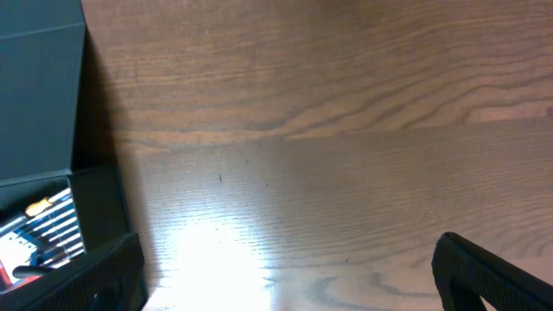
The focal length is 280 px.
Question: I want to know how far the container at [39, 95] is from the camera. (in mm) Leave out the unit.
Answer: 305

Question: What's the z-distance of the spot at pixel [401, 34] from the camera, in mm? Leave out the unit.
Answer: 332

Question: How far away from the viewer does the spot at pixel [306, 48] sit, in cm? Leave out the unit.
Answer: 33.1

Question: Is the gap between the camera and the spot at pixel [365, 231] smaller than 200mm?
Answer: no

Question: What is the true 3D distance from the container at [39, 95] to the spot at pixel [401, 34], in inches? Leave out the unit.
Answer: 16.4

